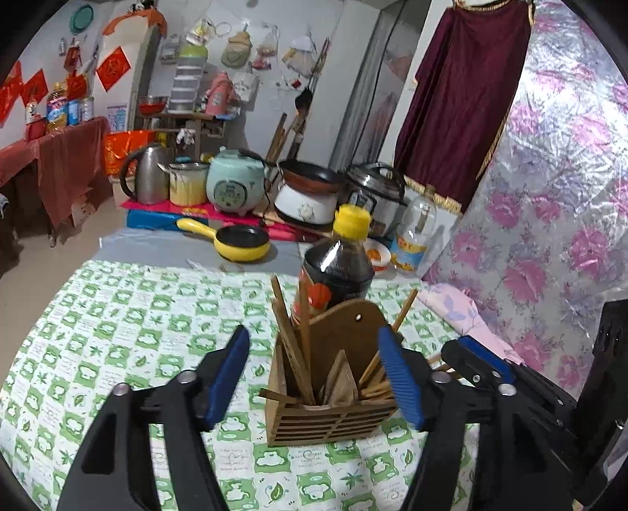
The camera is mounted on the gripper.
Input: What's the distance between the chopstick holder seen at <334, 397> and the surface at <510, 239>? A rough figure will do.
Output: 572 millimeters
Input: Compare the chopstick holder seen at <334, 397> with the surface at <162, 393>: which one is closer to the camera?
Output: the surface at <162, 393>
Input: How far is the surface at <162, 393> to the surface at <252, 62>? A rough figure will do.
Output: 2386 millimeters
Input: Using depth, how far is the surface at <387, 401> from the surface at <399, 79>? A rough figure will do.
Output: 2424 millimeters
Input: depth of the surface at <399, 79>
A rough figure will do.
Output: 1705 millimeters
Input: Report the depth value at the surface at <304, 90>. A rough figure will do.
Output: 1817 millimeters
Input: checking depth order, the surface at <387, 401> or the surface at <252, 62> nearer the camera?
Output: the surface at <387, 401>
